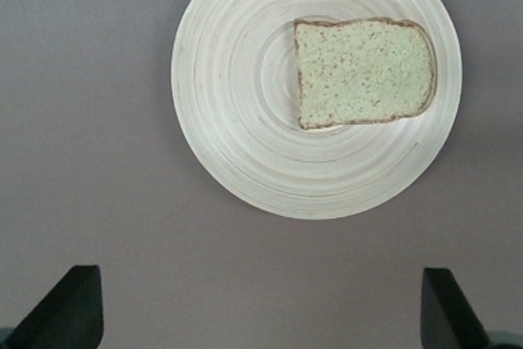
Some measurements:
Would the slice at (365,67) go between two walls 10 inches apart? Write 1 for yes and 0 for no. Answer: 1
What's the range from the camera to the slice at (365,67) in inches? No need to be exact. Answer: About 22 inches
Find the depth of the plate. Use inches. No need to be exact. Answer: About 23 inches
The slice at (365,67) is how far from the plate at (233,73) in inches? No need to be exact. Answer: About 6 inches
